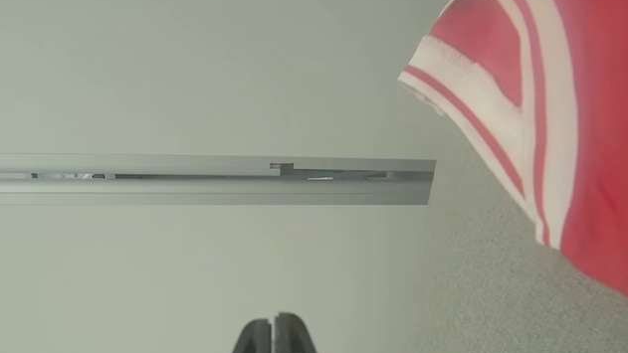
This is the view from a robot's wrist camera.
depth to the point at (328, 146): 29.1 inches
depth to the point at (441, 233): 15.0 inches
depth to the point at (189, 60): 27.2 inches
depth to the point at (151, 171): 28.7 inches
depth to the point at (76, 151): 27.9 inches
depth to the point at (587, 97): 6.4 inches
